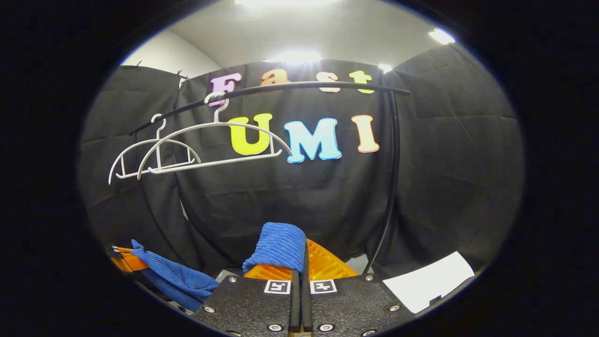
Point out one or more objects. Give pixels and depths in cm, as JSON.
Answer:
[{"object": "black rail", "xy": [281, 86], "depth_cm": 27.6}, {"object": "blue garment", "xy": [278, 245], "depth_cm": 10.6}]

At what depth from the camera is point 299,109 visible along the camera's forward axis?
94.9 cm

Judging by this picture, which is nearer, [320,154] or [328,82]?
[328,82]

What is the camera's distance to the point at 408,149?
0.826m

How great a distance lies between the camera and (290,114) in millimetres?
952

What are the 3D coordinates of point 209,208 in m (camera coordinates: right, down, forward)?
(-0.619, 0.283, 0.870)

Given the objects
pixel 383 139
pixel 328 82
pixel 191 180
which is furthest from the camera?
pixel 383 139

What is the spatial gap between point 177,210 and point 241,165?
61.4 centimetres

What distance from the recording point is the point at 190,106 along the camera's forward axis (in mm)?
284

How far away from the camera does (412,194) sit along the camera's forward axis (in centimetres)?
76.5

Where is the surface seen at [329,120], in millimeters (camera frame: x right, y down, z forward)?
(197, -398, 941)

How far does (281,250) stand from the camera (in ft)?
0.332

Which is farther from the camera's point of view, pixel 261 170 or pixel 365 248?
pixel 365 248

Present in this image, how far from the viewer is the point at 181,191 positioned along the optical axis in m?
0.834

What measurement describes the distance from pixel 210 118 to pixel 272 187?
0.757m

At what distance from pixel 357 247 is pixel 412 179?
0.784 metres

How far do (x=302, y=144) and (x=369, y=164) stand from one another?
50.0cm

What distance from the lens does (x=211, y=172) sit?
878 mm
